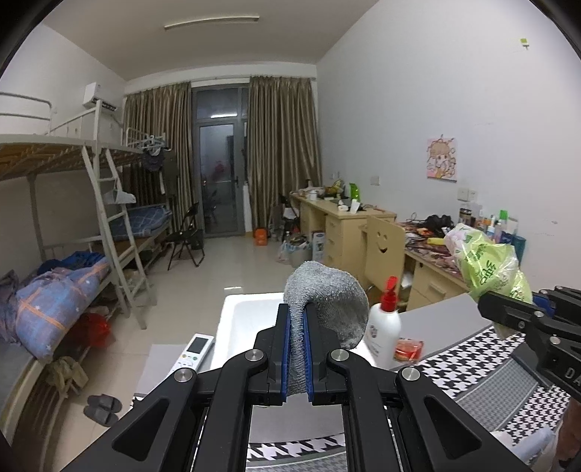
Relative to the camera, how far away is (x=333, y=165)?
3.220 meters

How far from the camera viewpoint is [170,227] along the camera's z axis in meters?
3.330

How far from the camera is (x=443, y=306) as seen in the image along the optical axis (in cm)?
53.8

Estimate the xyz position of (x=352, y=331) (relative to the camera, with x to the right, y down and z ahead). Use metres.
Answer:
(0.040, 0.062, 0.136)

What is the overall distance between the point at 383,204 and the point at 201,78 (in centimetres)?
343.1

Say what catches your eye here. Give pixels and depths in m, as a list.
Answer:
- grey sock (333, 302): 0.128 m
- small red packet (408, 349): 0.376 m
- white foam box (249, 319): 0.337 m
- remote control (192, 350): 0.395 m

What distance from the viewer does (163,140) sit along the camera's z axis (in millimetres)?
2915

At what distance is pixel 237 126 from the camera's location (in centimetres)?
347.7

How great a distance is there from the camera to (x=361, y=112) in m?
2.270

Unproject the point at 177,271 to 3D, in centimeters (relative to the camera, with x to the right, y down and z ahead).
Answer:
(-137.7, 41.6, 252.4)

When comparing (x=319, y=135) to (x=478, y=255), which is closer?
(x=478, y=255)

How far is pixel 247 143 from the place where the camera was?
11.358ft

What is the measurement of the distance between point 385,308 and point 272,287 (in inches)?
76.15

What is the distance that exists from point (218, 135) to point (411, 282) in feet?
11.762

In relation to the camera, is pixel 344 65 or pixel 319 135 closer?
pixel 344 65

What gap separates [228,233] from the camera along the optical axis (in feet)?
12.831

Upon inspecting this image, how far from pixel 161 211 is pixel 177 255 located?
736 millimetres

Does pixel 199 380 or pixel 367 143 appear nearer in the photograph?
pixel 199 380
